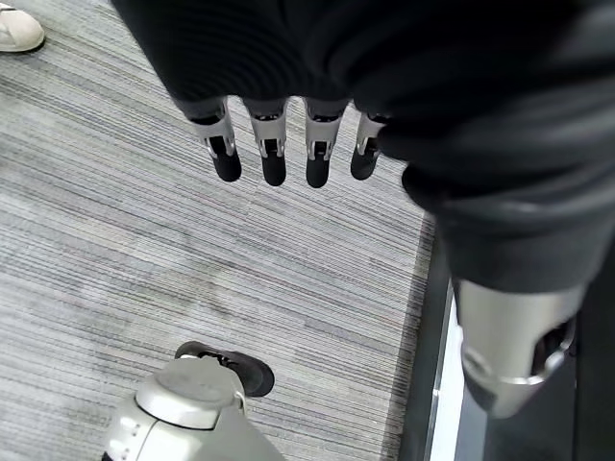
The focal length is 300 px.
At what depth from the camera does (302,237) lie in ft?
2.223

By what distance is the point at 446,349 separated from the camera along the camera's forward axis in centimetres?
56.8

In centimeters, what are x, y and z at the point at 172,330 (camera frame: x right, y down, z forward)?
(-26.5, 15.5, 56.3)

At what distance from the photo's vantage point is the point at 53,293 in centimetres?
51.7

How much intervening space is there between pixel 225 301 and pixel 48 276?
11.70 inches

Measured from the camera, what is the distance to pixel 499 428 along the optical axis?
57.1 cm

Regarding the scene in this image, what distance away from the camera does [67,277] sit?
20.79 inches

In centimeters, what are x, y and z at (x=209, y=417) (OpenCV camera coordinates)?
(-8.1, 13.2, 23.5)

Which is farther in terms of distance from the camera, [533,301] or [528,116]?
[533,301]

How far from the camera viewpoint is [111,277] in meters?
0.549

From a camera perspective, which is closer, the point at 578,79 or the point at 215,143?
the point at 578,79

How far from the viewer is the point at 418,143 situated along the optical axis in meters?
0.053

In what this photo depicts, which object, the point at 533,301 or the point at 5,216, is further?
the point at 5,216

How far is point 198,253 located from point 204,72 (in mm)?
567

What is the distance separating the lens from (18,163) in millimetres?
538

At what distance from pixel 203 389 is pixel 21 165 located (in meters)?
0.583

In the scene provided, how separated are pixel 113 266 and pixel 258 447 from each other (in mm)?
471
